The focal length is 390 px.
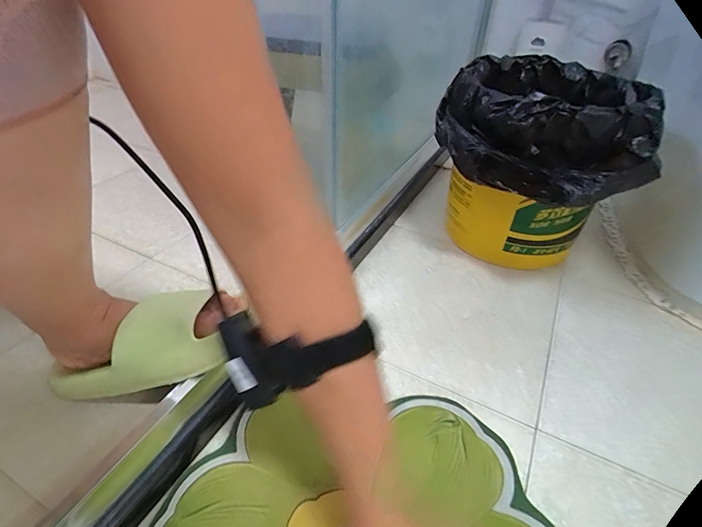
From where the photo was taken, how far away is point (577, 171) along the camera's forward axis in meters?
0.48

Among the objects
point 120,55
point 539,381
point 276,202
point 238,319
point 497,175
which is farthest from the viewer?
point 497,175

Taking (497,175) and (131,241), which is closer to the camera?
(497,175)

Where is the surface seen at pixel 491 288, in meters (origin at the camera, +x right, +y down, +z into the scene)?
(0.218, 0.040, 0.614)

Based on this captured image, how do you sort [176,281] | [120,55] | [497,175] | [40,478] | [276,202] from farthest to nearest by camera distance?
1. [176,281]
2. [497,175]
3. [40,478]
4. [276,202]
5. [120,55]

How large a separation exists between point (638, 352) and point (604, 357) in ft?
0.18

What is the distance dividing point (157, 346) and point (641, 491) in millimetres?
498

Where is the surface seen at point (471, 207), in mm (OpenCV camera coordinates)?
(197, -91, 641)

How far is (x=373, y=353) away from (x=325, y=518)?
0.20m

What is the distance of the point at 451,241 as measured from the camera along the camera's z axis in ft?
2.31

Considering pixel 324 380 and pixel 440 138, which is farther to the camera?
pixel 440 138

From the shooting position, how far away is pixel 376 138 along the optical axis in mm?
923

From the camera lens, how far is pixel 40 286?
1.034 ft

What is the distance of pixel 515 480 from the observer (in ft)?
1.27

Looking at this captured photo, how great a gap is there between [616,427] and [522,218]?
0.29m

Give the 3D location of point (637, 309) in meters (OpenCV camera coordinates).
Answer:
(0.429, 0.069, 0.590)

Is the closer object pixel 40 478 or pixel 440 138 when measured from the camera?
pixel 40 478

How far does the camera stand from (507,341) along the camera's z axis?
1.731ft

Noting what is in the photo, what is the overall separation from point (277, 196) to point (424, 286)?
41.8 centimetres

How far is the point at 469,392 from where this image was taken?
0.47 m

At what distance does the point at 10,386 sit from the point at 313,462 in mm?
376

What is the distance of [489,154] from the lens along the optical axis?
0.53 meters

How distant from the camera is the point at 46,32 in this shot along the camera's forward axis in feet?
0.59
